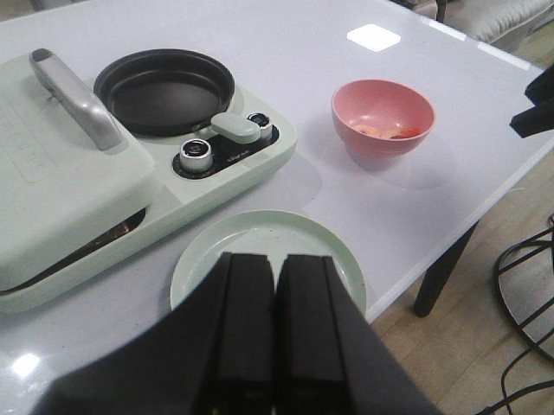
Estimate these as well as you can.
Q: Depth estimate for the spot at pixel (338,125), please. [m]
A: Maybe 0.534 meters.
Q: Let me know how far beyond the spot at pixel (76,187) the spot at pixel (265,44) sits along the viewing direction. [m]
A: My estimate is 0.413 meters.
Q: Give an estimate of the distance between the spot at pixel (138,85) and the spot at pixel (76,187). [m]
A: ~0.242 meters
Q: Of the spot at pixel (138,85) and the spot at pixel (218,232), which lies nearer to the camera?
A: Closer: the spot at pixel (218,232)
